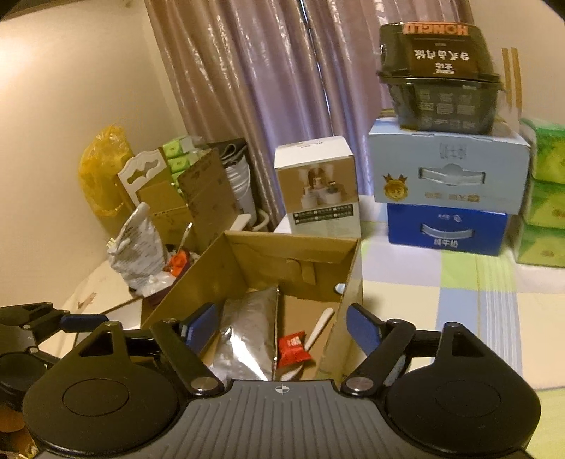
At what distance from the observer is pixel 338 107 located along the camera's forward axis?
121.6 centimetres

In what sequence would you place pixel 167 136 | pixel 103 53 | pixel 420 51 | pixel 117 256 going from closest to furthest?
pixel 420 51 < pixel 117 256 < pixel 103 53 < pixel 167 136

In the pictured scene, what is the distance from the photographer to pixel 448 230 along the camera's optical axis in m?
0.399

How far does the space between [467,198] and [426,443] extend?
1.404ft

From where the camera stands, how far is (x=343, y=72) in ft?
3.624

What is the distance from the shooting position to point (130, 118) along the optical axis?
135.6cm

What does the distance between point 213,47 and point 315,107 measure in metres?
0.721

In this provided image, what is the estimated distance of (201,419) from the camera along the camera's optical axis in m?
0.044

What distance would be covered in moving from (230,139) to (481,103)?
1.592 m

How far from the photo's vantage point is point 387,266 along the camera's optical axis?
437 millimetres

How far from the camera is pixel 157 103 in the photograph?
1514 millimetres

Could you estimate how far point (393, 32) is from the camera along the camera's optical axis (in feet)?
0.853

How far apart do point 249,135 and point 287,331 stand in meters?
1.355

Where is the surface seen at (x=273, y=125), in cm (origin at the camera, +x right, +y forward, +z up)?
(-5.4, 143.4, 68.5)

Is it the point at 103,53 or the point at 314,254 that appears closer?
the point at 314,254

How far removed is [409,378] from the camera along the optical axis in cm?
5.5

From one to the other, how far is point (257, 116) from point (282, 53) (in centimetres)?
40.9

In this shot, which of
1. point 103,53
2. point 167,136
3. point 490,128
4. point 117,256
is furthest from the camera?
point 167,136

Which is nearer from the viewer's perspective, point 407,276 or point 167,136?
point 407,276

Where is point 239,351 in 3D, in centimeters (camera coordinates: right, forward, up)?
(-5.3, 30.8, -13.4)

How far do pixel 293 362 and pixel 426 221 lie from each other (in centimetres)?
31.8

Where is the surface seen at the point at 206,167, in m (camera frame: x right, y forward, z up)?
(-0.352, 1.164, 0.354)
